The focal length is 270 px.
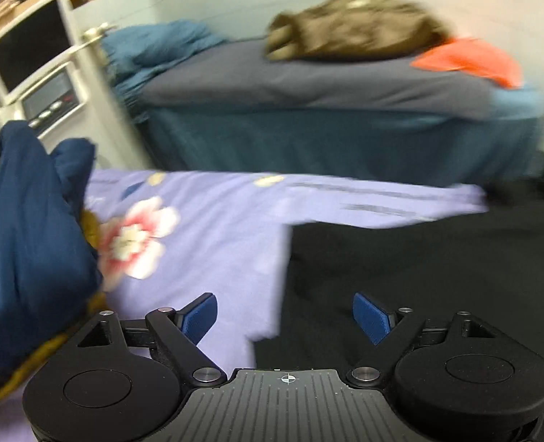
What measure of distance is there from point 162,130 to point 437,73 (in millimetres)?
1103

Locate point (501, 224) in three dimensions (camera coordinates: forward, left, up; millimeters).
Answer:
(197, -224, -1)

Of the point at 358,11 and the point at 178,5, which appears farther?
the point at 178,5

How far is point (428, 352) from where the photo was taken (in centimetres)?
5.9

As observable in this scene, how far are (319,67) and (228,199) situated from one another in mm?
534

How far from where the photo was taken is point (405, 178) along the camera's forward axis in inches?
25.36

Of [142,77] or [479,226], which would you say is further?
[142,77]

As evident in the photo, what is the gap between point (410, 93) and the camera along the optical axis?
49.5cm

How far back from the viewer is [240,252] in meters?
0.28

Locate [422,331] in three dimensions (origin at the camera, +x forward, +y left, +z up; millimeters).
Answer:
(82, -54, -40)

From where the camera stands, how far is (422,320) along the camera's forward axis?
8.6 cm

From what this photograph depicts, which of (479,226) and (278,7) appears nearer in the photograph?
(479,226)

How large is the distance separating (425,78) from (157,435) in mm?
666

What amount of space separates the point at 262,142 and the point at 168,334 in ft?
2.76

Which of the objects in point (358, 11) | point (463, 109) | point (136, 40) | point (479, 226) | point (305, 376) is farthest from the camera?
point (136, 40)

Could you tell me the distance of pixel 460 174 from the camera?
552 millimetres

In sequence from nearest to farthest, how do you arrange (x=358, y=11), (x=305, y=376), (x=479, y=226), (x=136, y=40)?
(x=305, y=376) → (x=479, y=226) → (x=358, y=11) → (x=136, y=40)

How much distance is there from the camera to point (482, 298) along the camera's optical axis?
162 millimetres

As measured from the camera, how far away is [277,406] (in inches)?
1.97

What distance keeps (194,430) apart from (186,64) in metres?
1.37

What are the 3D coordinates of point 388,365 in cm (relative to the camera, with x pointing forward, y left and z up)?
(6.3, -3.2, -4.0)

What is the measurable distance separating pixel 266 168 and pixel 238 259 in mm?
698

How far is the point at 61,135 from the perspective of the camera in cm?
65.1
